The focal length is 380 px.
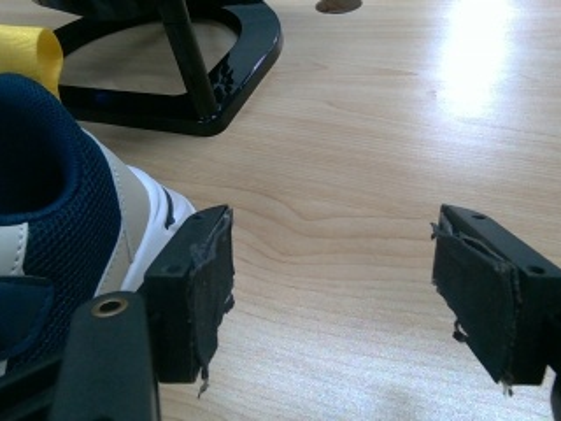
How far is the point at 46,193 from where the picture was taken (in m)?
0.156

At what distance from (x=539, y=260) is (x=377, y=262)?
0.116m

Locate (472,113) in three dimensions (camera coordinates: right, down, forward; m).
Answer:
(0.129, -0.066, 0.249)

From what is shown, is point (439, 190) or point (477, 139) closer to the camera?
point (439, 190)

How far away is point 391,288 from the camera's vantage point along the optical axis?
0.174 m

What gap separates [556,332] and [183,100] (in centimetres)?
27.2

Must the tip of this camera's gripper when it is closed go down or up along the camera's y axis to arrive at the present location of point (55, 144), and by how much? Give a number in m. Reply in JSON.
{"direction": "up", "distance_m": 0.030}

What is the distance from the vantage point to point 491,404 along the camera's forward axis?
0.137 metres

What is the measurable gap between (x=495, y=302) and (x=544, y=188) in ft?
0.540

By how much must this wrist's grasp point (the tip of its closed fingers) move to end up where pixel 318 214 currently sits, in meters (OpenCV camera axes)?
(0.006, -0.004, 0.098)

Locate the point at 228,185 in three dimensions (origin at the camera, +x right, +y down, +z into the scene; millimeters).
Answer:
(-31, -16, 235)

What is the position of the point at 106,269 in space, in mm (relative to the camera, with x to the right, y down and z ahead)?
(-62, 21, 139)

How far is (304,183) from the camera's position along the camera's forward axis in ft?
0.747

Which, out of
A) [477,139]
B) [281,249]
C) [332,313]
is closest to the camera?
[332,313]

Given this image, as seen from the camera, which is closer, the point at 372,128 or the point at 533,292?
the point at 533,292

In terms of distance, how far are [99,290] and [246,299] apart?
67 millimetres

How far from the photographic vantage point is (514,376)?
0.229 ft

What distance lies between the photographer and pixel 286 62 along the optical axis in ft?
1.076

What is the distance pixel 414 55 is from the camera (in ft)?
1.010

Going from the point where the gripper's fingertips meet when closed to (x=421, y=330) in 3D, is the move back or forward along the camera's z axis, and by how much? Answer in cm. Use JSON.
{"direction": "forward", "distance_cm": 4.7}

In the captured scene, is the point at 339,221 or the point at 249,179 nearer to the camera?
the point at 339,221

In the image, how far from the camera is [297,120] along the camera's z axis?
0.270 m

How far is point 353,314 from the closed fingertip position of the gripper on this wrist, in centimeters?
7.1

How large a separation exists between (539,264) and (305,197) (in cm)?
15.6

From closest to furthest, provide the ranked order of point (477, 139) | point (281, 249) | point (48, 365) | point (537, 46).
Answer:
point (48, 365) < point (281, 249) < point (477, 139) < point (537, 46)

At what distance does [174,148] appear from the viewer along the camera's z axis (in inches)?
10.58

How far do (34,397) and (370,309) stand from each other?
0.133 m
